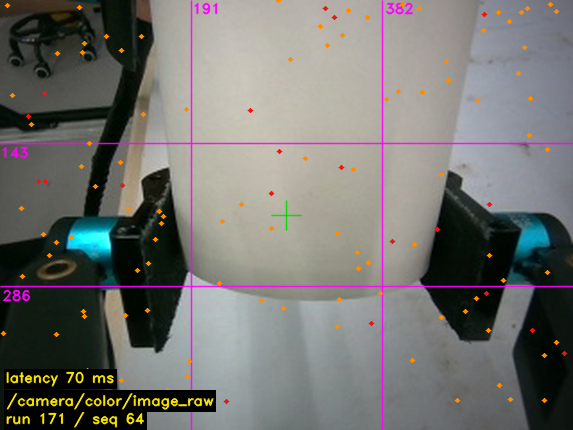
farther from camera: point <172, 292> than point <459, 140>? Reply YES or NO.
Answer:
NO
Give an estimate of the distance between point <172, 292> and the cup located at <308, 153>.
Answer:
approximately 0.046 m
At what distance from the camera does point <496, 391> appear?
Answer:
approximately 0.164 m
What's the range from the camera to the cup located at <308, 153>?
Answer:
approximately 0.067 m
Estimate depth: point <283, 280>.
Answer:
approximately 0.075 m
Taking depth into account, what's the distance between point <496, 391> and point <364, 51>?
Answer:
approximately 0.161 m
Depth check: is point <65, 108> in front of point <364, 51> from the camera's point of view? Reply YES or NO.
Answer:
NO
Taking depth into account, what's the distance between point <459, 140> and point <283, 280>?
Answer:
approximately 0.241 m
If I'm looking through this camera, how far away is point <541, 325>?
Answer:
approximately 0.072 m
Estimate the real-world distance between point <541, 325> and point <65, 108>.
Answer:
approximately 1.706 m
